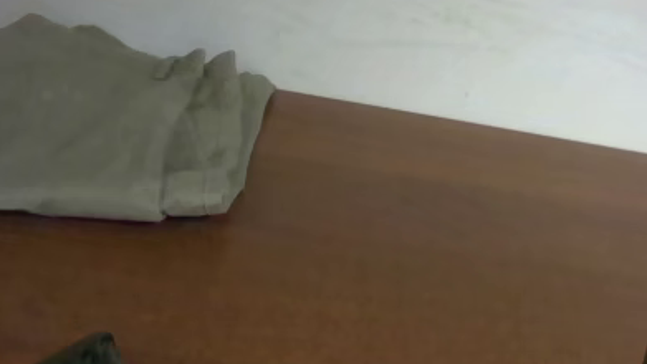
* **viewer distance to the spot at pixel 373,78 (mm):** 621
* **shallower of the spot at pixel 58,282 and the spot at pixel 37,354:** spot at pixel 37,354
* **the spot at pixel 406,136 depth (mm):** 576
